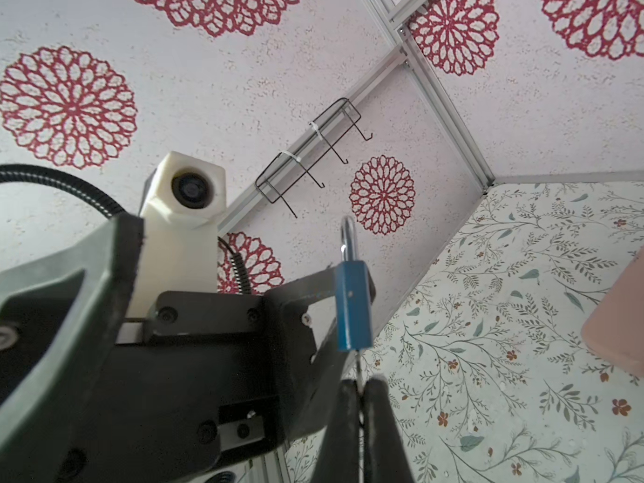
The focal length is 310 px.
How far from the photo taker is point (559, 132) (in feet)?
1.728

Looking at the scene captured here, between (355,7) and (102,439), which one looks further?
(355,7)

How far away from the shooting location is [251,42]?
1.920 feet

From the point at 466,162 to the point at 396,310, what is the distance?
0.401 meters

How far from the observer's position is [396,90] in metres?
0.677

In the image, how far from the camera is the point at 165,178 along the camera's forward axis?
0.585 ft

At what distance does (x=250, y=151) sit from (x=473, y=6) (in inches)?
18.55

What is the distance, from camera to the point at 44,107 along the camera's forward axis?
522mm

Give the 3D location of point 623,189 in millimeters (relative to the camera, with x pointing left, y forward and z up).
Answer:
(-487, 439, 78)

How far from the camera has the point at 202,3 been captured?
0.555 m

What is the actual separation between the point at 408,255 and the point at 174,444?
2.221 feet

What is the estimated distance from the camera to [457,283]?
578mm

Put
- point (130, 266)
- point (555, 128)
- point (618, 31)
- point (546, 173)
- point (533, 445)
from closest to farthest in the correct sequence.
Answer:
point (130, 266), point (533, 445), point (618, 31), point (555, 128), point (546, 173)

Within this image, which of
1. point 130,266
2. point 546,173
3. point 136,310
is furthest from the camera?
point 546,173

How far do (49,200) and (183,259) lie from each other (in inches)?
20.02

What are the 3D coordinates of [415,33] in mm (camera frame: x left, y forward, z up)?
(-204, 631, 424)

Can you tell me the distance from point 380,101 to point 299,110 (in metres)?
0.186

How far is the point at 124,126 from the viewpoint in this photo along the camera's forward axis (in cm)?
55.3

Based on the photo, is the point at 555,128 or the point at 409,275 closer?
the point at 555,128

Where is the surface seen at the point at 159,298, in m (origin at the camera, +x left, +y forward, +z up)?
(0.069, 0.148, -0.022)

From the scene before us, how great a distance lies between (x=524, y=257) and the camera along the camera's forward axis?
0.501 m

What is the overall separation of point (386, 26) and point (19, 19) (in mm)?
607

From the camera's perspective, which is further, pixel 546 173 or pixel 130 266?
pixel 546 173
